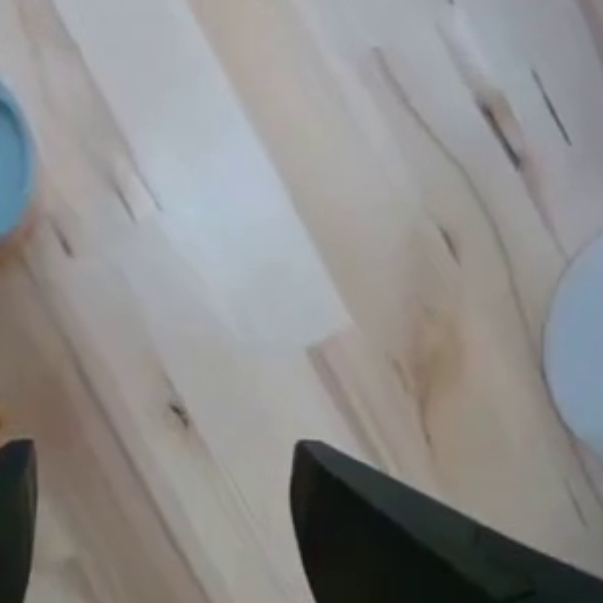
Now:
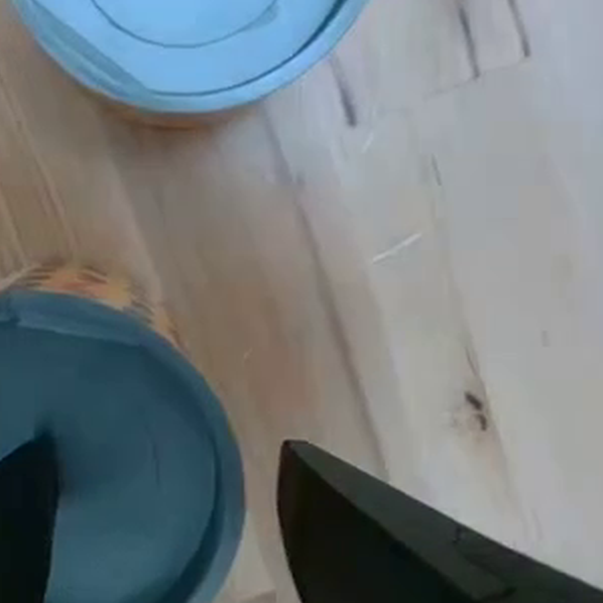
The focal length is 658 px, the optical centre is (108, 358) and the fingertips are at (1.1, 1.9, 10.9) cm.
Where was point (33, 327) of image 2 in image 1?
out of view
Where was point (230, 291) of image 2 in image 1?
[18, 362]
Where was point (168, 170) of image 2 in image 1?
out of view
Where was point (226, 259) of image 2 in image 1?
[12, 343]
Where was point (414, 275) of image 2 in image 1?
[123, 339]
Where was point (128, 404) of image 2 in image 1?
out of view
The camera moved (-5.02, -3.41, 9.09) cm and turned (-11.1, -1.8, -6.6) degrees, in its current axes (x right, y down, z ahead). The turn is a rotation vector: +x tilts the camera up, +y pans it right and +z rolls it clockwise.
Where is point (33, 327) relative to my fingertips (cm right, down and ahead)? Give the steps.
Match in image 1: out of view, so can't triangulate
Depth: about 9.8 cm
Right of the camera = (x - centre x) * depth / focal length = (33 - 108) * 9.8 / 658 = -1.1 cm
Down from the camera = (y - centre y) * depth / focal length = (327 - 358) * 9.8 / 658 = -0.5 cm
Offset = (right, down, depth) - fingertips = (-1.1, -0.5, 9.8) - (1.1, 1.9, 10.9) = (-2.2, -2.4, -1.1) cm
Between the fingers? no
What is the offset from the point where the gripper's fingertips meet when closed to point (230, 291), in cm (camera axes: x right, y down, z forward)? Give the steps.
Match in image 1: (18, 362)
Lens distortion: small
Corrected for the turn = (18, 362) rotated by (11.1, 1.8, 6.6) degrees = (45, 224)
Shift in x = 45 - 230 = -185 px
Pixels from centre = 45 - 108 = -63 px
Depth = (focal length * move right - pixels from centre * move ahead) / shift = (658 * (-5.02) - (-63) * 9.09) / (-185) = (-3303.16 - (-572.67)) / (-185) = -2730.49 / (-185) = 14.8 cm
Right of the camera = (x - centre x) * depth / focal length = (230 - 108) * 14.8 / 658 = 2.7 cm
Down from the camera = (y - centre y) * depth / focal length = (291 - 358) * 14.8 / 658 = -1.5 cm
Offset = (right, down, depth) - fingertips = (2.7, -1.5, 14.8) - (1.1, 1.9, 10.9) = (1.6, -3.4, 3.9) cm
Between the fingers? no
